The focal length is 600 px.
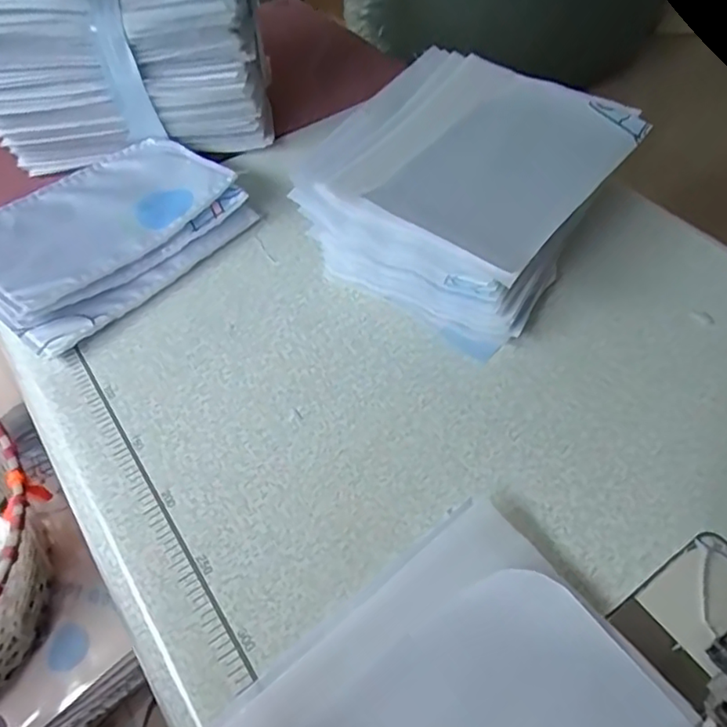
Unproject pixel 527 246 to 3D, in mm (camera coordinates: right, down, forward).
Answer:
(110, -79, 405)

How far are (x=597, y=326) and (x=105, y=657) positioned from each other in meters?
0.703

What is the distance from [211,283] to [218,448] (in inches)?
6.15

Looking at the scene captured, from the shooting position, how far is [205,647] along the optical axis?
1.055 ft

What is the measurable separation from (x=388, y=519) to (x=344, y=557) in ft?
0.112

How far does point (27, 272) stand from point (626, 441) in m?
0.450

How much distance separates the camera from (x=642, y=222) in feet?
1.660

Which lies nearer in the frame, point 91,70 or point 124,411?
point 124,411

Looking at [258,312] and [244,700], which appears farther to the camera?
[258,312]

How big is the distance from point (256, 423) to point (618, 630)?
0.246 metres

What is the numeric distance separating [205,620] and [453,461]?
0.563 feet

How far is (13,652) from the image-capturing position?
0.691m

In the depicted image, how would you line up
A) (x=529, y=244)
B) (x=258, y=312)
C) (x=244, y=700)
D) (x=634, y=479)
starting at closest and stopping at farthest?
(x=244, y=700) < (x=634, y=479) < (x=529, y=244) < (x=258, y=312)

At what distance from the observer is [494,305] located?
41.3 cm

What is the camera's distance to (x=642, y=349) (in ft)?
1.411

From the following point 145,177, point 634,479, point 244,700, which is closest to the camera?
point 244,700

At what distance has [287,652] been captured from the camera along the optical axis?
0.316 m

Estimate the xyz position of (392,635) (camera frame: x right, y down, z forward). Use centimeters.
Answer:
(1.5, 13.9, 30.8)

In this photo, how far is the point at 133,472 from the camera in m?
0.388

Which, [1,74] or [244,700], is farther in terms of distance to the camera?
[1,74]

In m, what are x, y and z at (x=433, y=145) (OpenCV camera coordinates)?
(0.055, -0.170, 0.470)

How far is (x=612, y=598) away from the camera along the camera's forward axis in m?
0.328

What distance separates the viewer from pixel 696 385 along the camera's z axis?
410 millimetres
